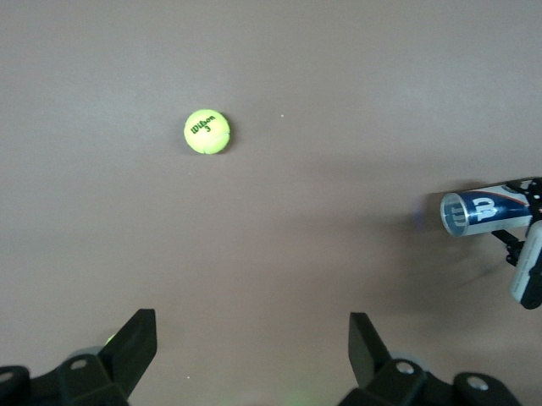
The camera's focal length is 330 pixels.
How far away from the viewer does the ball at pixel <207, 132> sit in centimetres?
48.7 cm
How far is point <12, 254> to the can at pixel <482, 211> in centimetres?
79.1 cm
I want to know how far the can at pixel <482, 211> is from the camera. Use centimetres.
49.6 cm
What depth does the camera see point <314, 326> at in centimetres?
63.1 cm
Point <435, 33> is how far from the camera in centimetres?
52.5 cm
